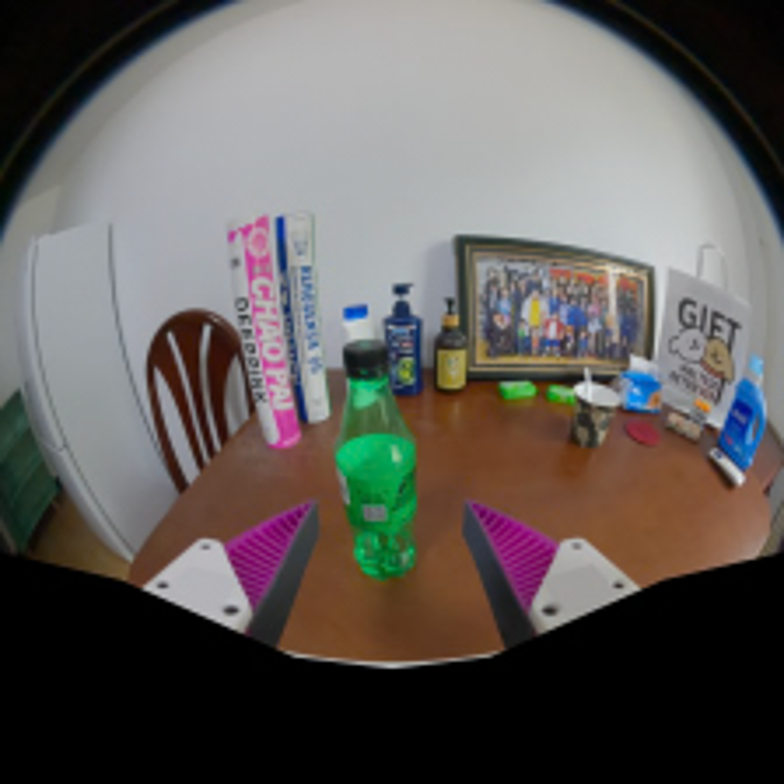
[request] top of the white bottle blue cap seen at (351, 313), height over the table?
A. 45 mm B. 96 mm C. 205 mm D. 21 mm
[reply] C
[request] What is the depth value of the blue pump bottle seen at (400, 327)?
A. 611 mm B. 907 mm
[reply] A
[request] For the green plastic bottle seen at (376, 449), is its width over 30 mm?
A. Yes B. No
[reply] A
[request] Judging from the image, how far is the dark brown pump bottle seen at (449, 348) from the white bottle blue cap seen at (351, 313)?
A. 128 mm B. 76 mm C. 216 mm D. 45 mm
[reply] C
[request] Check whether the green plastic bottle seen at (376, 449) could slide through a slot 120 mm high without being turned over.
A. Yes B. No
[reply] B
